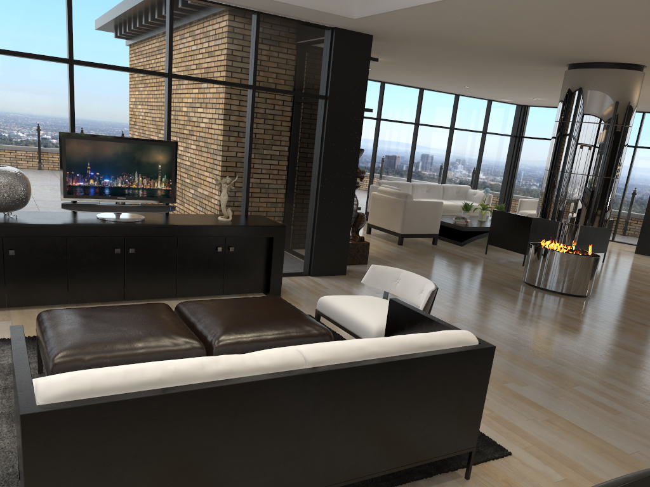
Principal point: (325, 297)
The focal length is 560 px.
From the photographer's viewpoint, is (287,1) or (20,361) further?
(287,1)

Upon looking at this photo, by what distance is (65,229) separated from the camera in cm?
454

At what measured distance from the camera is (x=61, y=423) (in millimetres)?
1761

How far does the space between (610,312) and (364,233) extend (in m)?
4.61

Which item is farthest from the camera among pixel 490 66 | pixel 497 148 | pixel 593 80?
pixel 497 148

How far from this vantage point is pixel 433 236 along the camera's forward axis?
9.57m

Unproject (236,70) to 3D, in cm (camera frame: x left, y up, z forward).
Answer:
(89, 228, 563)

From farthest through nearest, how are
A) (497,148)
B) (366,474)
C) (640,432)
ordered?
(497,148) → (640,432) → (366,474)

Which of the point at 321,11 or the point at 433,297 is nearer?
the point at 433,297

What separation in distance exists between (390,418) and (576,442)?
1584mm

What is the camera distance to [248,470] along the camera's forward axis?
2184 mm

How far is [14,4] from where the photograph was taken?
4585 millimetres

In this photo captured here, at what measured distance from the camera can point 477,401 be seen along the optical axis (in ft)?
9.07

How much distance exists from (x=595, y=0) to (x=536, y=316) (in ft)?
10.2

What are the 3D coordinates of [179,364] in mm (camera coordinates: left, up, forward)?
(526, -245, 2023)

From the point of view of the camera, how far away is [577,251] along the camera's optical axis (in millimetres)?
7036

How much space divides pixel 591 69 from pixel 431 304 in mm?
4211

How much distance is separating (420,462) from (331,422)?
0.62m

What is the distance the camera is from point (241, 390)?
2.06 metres

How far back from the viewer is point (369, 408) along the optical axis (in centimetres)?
241

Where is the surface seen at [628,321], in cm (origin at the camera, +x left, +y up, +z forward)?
(-334, -27, 617)

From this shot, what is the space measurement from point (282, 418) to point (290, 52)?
4.76 m

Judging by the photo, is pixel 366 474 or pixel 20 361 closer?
pixel 20 361
